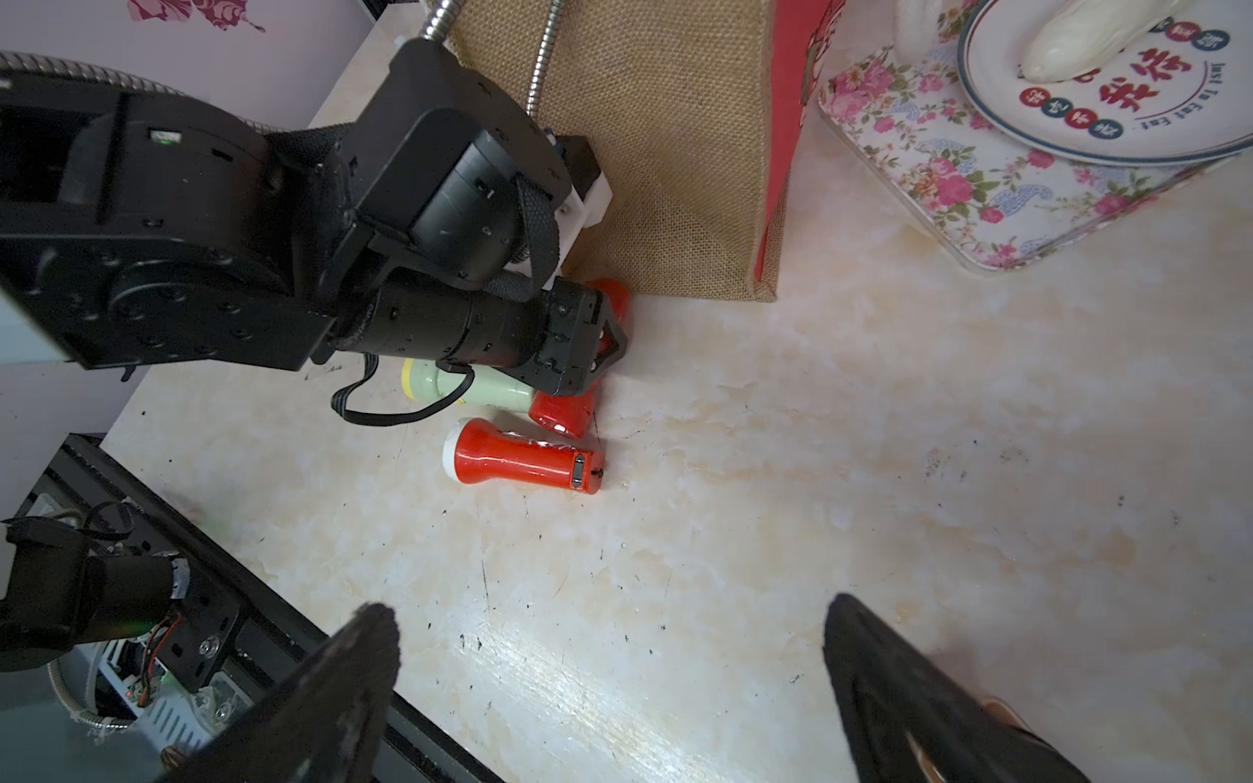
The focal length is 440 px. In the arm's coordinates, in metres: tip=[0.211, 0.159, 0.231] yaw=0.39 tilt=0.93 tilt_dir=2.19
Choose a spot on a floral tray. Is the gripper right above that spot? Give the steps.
Floral tray: pixel (1011, 202)
Going straight down, the gripper lands at: (709, 607)
Gap right in the image ≈ 0.237 m
Gap up in the image ≈ 0.248 m
Image right, in the arm's axes = (cos(yaw), sin(yaw)) = (cos(0.39), sin(0.39)) = (0.925, 0.380)
Image up, in the arm's axes = (-sin(yaw), cos(yaw)) = (-0.380, 0.925)
Move = gap right × image right + gap up × image up = 0.237 × (0.925, 0.380) + 0.248 × (-0.380, 0.925) = (0.125, 0.319) m
New position = tip + move = (0.211, 0.159) + (0.125, 0.319) = (0.336, 0.478) m
Length of the move = √(0.125² + 0.319²) = 0.343 m
Lined up (within 0.02 m)? 0.343 ≥ 0.02, so no
